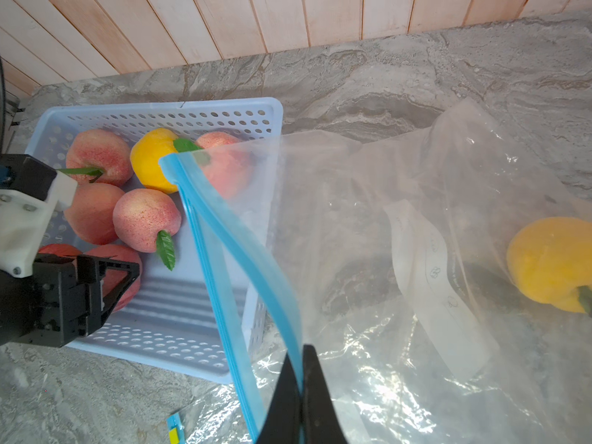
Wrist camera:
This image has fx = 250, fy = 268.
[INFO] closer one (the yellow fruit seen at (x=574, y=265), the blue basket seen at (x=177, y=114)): The yellow fruit.
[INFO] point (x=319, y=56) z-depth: 38 cm.
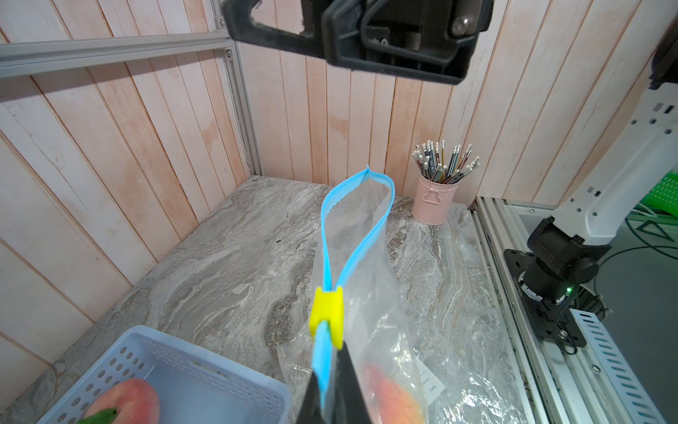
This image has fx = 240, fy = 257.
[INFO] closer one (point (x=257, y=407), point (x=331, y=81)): Point (x=257, y=407).
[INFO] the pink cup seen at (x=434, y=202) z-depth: 57 cm.
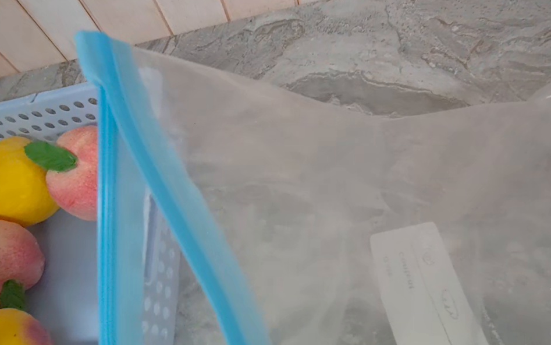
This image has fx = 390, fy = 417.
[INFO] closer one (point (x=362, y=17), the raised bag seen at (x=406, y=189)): The raised bag seen at (x=406, y=189).
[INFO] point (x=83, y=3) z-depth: 46 cm.
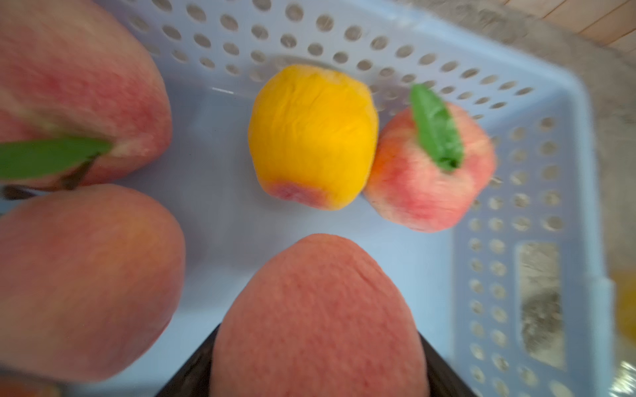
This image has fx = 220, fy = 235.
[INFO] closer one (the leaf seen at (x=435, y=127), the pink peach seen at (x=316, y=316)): The pink peach.
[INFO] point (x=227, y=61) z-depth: 13 cm.
